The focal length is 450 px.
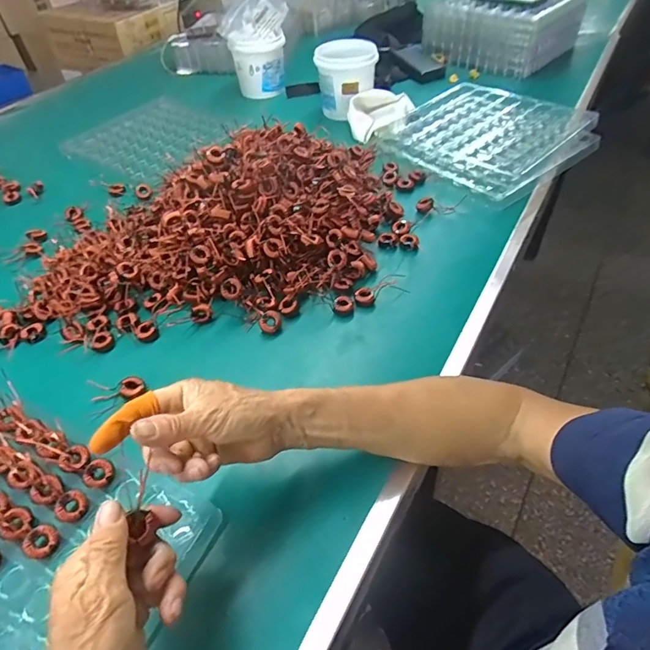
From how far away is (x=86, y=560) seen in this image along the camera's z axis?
288mm

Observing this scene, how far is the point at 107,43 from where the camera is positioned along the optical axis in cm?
142.1

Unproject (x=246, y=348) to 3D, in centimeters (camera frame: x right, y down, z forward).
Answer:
(-9.5, 2.9, 54.7)

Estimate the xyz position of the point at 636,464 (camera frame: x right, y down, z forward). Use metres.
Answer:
(0.186, 0.083, 0.269)

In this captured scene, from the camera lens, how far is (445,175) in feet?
2.411

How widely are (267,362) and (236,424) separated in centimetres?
19.0

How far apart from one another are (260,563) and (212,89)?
1060 millimetres

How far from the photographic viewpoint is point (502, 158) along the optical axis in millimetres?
737

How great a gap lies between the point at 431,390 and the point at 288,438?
13.2cm

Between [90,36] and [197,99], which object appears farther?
[90,36]

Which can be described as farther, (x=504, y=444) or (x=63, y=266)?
(x=63, y=266)

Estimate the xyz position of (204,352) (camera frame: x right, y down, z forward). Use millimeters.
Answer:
(-147, 34, 550)

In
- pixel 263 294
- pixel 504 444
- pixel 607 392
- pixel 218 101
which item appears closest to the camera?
pixel 504 444

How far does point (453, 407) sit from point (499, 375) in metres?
0.958

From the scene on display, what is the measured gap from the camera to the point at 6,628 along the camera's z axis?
1.162ft

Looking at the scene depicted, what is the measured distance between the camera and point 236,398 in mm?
357

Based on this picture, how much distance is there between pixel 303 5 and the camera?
1261 mm

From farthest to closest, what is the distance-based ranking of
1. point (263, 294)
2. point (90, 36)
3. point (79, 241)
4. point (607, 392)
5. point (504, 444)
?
point (90, 36), point (607, 392), point (79, 241), point (263, 294), point (504, 444)

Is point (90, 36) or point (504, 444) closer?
point (504, 444)

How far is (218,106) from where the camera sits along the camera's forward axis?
100.9 centimetres

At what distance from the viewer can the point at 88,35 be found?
142.6 cm

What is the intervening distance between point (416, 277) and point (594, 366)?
0.936m

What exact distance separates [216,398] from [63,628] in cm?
16.4
